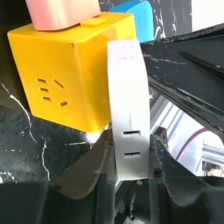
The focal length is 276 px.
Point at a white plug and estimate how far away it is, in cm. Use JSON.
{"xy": [126, 96], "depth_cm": 11.8}
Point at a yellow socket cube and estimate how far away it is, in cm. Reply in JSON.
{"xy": [70, 69], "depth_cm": 14.7}
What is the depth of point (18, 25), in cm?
17.1
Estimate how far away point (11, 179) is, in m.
0.190
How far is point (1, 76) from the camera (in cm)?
16.8
